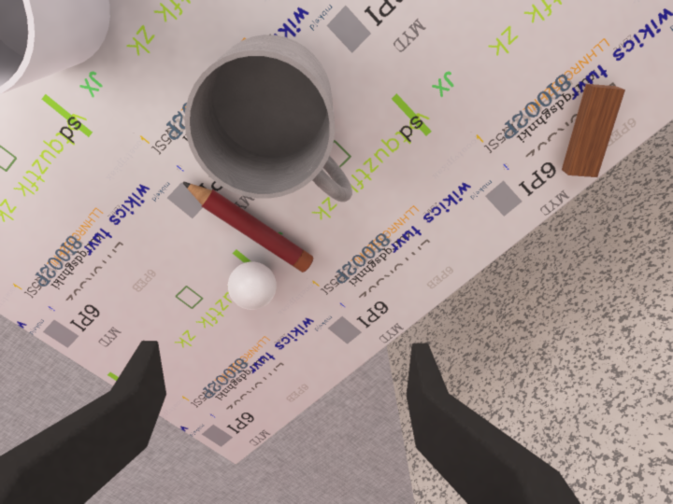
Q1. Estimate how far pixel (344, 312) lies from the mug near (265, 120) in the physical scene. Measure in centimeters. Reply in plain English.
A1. Pixel (344, 312) lies at a distance from the mug near (265, 120) of about 18 centimetres.

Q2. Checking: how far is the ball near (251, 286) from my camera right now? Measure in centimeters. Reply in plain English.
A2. The estimated depth of the ball near (251, 286) from the camera is 44 centimetres.

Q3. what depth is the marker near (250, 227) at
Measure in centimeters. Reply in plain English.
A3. The camera sees the marker near (250, 227) at a depth of 44 centimetres.

